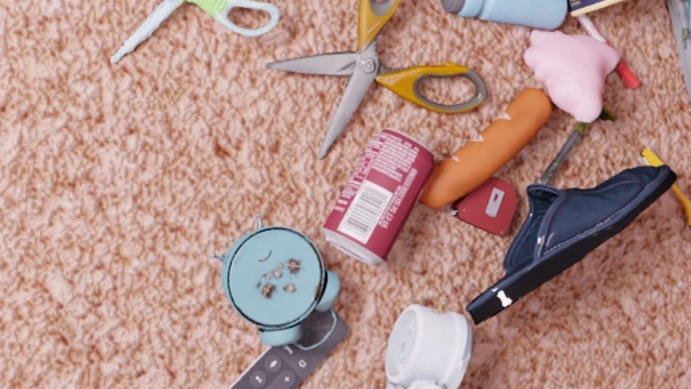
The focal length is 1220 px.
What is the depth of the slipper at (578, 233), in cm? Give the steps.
Opposite edges: (465, 308), (671, 170)
True size across the view: about 23.3 cm
Size in pixels = sqrt((671 - 465)^2 + (308 - 170)^2) = 248 px
Distance = focal length * true size / size in pixels = 1220 * 23.3 / 248 = 114.6 cm
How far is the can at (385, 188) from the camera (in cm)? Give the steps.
Opposite edges: (410, 137), (346, 253)
True size across the view: about 11.8 cm
Size in pixels = sqrt((410 - 346)^2 + (253 - 137)^2) = 132 px
Distance = focal length * true size / size in pixels = 1220 * 11.8 / 132 = 109.1 cm
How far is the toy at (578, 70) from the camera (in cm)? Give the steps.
Opposite edges: (523, 54), (604, 84)
True size across the view: about 8.2 cm
Size in pixels = sqrt((604 - 523)^2 + (84 - 54)^2) = 86 px
Distance = focal length * true size / size in pixels = 1220 * 8.2 / 86 = 116.3 cm
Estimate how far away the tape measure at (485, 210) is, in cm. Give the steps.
Opposite edges: (452, 205), (510, 230)
True size across the view: about 5.9 cm
Size in pixels = sqrt((510 - 452)^2 + (230 - 205)^2) = 63 px
Distance = focal length * true size / size in pixels = 1220 * 5.9 / 63 = 114.3 cm
